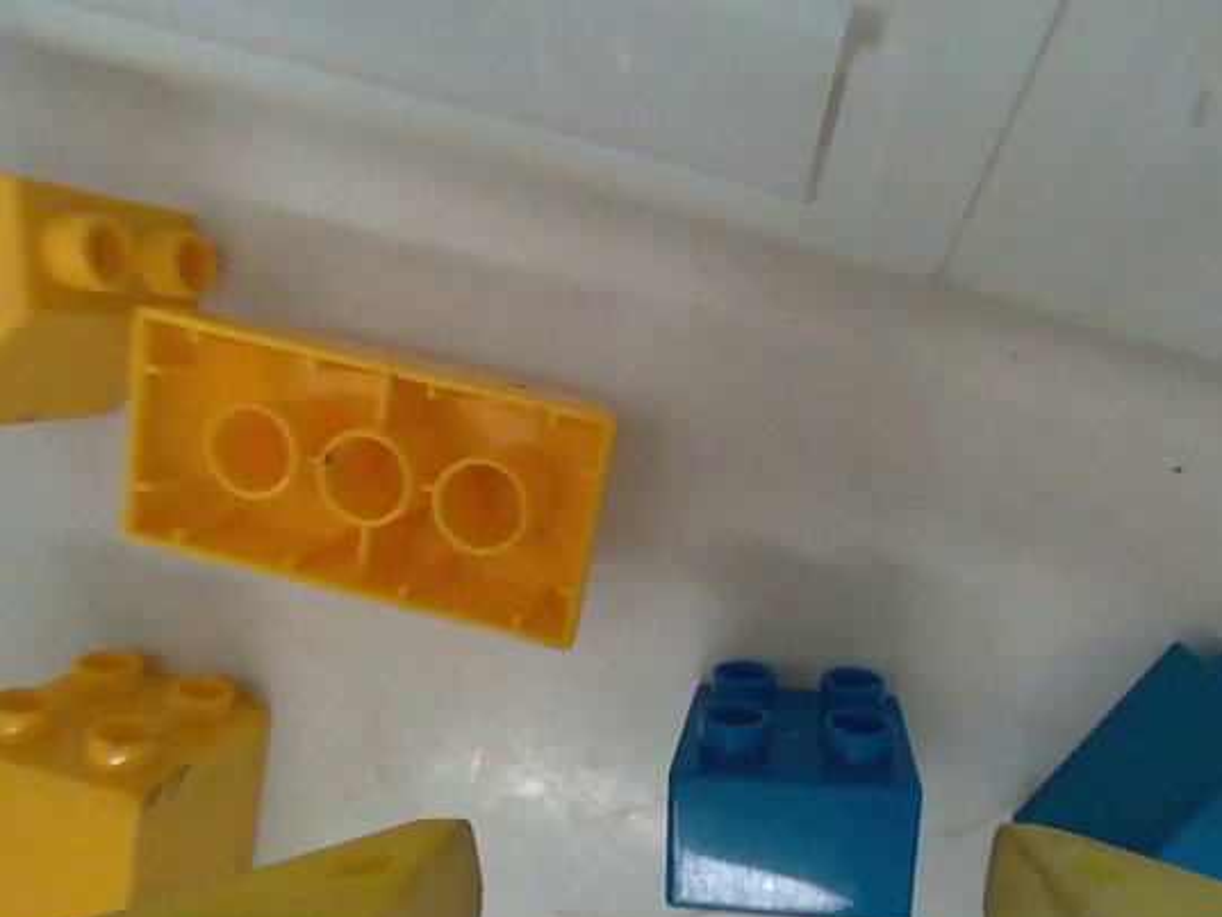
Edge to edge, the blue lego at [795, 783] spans 31 millimeters.
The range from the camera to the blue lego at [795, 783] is 110 millimeters.
